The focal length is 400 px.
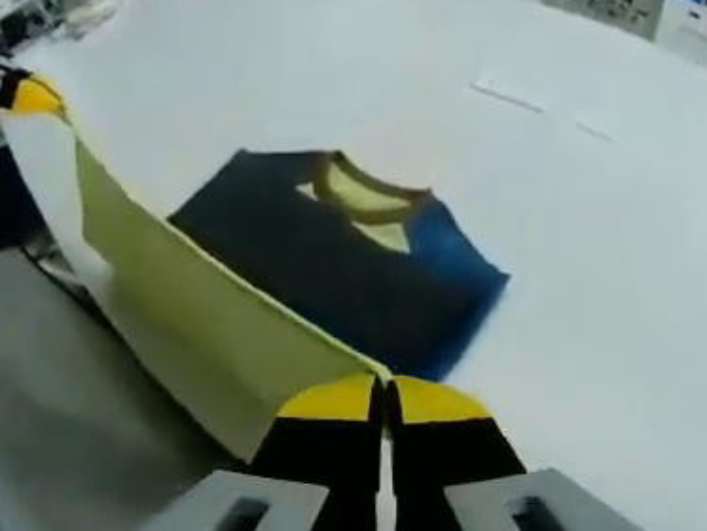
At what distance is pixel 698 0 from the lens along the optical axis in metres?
1.205

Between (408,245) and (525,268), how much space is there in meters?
0.115

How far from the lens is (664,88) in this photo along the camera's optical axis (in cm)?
56.5

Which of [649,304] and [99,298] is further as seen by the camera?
[99,298]

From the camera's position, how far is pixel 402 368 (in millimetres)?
303

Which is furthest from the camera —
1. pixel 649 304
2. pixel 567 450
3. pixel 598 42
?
pixel 598 42

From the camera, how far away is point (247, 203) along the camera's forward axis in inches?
16.64

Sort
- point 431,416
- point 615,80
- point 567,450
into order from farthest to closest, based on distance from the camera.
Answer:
point 615,80 > point 567,450 > point 431,416

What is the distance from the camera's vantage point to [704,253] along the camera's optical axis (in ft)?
1.103

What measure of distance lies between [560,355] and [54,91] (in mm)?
500

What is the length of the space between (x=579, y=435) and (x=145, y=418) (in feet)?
1.136

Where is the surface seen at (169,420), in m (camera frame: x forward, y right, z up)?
(0.292, -0.152, -0.132)

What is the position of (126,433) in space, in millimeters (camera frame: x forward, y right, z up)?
(281, -192, -148)

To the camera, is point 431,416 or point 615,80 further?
point 615,80

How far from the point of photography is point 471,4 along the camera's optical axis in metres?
0.815

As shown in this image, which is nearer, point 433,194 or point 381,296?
point 381,296

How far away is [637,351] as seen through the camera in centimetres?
28.8

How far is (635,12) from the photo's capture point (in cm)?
276.0

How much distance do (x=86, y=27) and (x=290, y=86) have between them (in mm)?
1042

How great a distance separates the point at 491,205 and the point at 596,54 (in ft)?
1.862

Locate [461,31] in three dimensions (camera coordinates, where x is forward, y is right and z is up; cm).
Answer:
(70.3, 21.9, 47.8)

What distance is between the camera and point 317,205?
415 mm

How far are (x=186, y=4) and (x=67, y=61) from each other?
41.6 centimetres
